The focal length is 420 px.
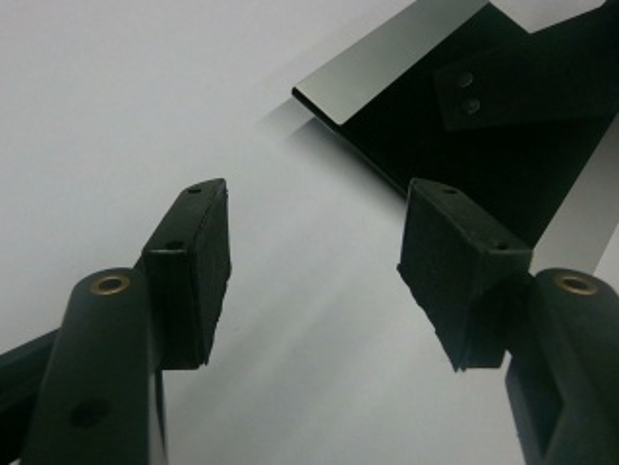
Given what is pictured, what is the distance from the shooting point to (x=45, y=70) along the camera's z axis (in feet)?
0.657

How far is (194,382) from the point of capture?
0.145 m

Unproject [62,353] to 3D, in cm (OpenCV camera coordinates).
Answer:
(-3.6, 1.8, 5.9)

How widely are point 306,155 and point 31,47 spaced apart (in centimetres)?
15.1

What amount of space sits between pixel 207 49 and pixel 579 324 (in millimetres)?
222

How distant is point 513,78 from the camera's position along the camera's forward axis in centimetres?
20.1

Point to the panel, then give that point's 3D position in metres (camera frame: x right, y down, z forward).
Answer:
[422, 136], at (0.058, -0.049, 0.218)

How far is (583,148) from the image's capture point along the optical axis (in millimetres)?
239

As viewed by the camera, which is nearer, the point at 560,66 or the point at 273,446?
the point at 273,446

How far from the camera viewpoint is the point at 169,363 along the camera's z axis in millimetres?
85

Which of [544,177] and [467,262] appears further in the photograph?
[544,177]

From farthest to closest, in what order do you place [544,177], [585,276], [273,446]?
[544,177], [273,446], [585,276]

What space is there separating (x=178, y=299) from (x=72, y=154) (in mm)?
136

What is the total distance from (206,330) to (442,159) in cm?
16.5

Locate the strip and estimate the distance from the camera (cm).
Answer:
[546,82], 19.2 cm

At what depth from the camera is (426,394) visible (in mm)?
159

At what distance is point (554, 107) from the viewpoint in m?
0.191

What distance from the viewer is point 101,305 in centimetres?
6.9

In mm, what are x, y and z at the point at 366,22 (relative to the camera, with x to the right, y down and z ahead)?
(36, -134, 269)
